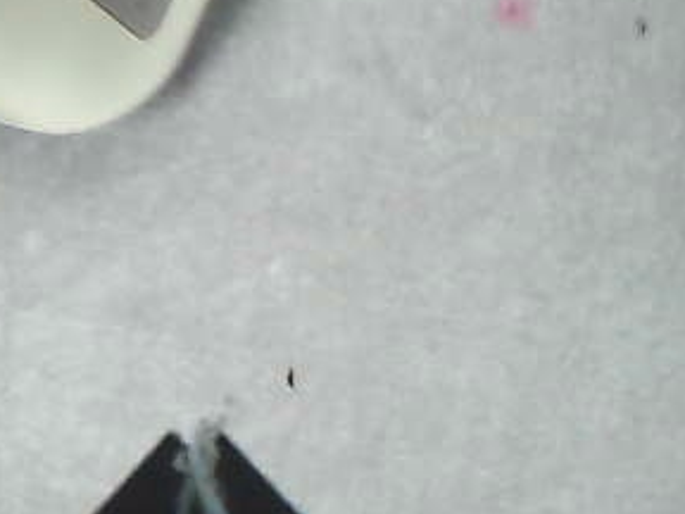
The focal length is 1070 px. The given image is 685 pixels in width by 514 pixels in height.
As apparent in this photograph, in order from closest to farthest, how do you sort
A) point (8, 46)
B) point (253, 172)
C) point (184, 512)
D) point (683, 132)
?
point (184, 512) → point (8, 46) → point (683, 132) → point (253, 172)

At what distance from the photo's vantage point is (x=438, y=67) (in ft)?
1.129

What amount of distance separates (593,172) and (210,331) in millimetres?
129

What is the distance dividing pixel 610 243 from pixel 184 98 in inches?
5.68

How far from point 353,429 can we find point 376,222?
66mm

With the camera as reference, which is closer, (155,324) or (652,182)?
(652,182)

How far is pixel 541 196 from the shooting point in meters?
0.334

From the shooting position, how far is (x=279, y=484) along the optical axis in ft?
1.121

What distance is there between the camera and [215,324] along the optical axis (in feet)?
1.150

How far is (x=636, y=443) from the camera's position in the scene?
0.323m

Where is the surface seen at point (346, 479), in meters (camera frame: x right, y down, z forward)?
(0.001, 0.070, 0.338)

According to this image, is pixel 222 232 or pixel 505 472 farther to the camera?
pixel 222 232

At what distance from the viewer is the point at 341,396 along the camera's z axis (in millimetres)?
340

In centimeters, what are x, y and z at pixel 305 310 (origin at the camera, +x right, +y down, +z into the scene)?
(-1.2, 1.7, 34.5)

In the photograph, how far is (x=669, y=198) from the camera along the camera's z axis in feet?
1.073

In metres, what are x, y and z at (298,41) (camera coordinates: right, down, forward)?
(-0.015, -0.071, 0.354)

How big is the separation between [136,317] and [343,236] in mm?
75

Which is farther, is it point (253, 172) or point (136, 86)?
point (253, 172)

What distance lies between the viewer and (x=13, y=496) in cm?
35.9

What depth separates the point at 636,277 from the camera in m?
0.327

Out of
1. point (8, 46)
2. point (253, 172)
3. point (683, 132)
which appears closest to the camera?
point (8, 46)

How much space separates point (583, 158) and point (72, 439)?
188mm

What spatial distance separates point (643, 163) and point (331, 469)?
132 mm
